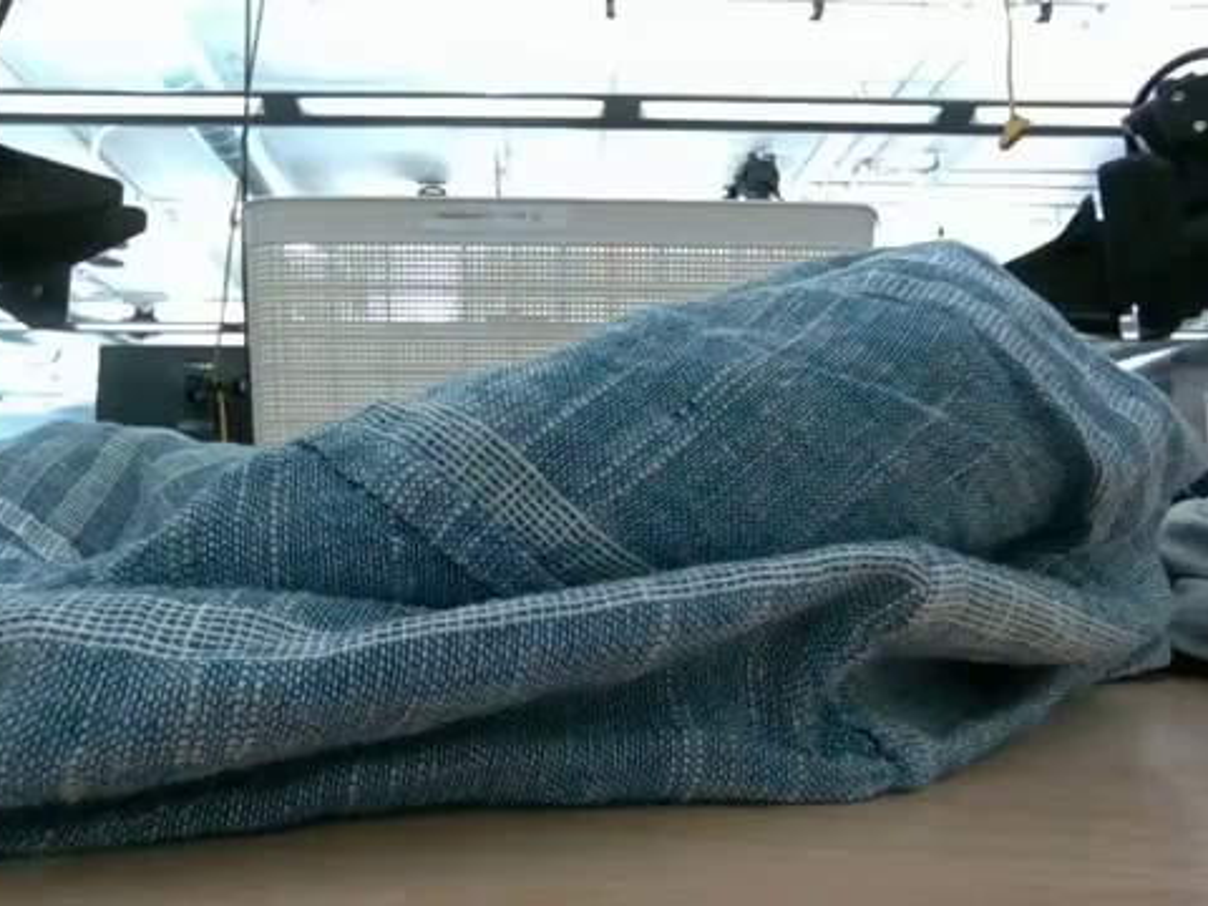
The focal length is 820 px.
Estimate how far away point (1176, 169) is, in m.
0.402
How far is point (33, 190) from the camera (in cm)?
36.5
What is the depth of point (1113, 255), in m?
0.362
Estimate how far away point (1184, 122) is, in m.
0.386
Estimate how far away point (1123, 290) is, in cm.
36.0
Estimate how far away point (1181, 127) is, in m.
0.387
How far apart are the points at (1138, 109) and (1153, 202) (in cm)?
9.6
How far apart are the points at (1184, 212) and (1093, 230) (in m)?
0.050
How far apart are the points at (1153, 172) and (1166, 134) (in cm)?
5.9
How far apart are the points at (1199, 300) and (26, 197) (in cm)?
54.9
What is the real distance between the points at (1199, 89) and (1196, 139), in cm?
2.2
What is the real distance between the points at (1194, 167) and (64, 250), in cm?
55.0
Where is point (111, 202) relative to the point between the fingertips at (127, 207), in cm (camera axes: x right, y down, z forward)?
0.1, 0.3, -1.6
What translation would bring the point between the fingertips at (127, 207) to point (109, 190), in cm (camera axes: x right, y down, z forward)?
0.0, -0.3, -1.7
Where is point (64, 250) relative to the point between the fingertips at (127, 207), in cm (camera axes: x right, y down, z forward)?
-3.6, 1.8, 1.1
